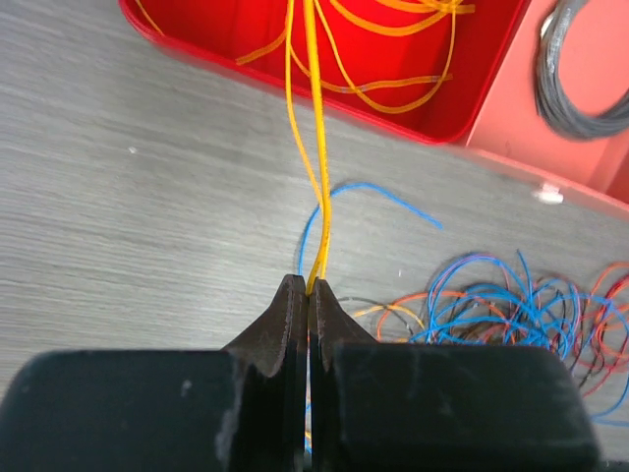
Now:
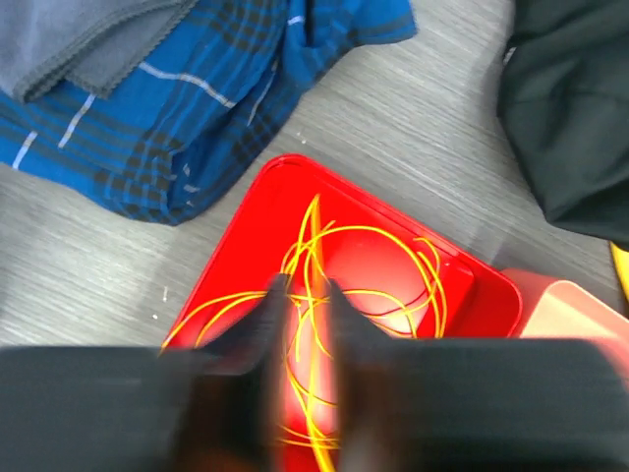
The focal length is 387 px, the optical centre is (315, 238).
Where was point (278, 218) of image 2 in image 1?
out of view
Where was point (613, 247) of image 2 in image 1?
out of view
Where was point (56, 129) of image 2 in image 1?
out of view
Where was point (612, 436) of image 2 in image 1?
on the gripper
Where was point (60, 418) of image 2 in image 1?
on the gripper
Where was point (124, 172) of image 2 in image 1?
out of view
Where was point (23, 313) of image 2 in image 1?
out of view
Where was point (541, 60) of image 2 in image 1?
out of view
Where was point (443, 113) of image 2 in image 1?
out of view
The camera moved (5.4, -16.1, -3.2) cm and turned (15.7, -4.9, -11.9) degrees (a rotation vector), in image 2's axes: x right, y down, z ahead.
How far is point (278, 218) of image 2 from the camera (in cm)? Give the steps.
In image 1: out of view, so can't triangulate
Estimated depth ≈ 27.3 cm
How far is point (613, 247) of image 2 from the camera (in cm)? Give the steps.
In image 1: out of view, so can't triangulate
Estimated depth ≈ 30.0 cm
